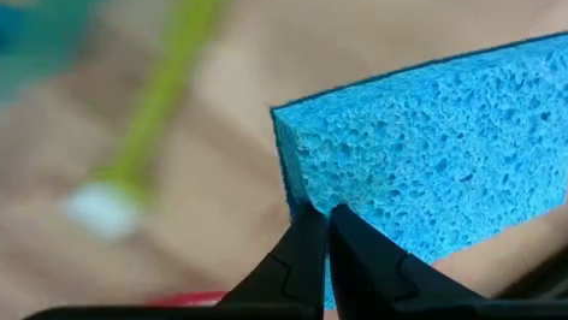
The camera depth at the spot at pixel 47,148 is 0.252 metres.
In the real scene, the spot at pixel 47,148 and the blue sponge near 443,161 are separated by 0.239 metres, point to point.
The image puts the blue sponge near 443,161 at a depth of 0.119 metres.
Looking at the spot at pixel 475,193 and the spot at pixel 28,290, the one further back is the spot at pixel 28,290.
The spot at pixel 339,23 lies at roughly 0.203 metres from the camera.
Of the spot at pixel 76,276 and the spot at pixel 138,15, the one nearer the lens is the spot at pixel 138,15.
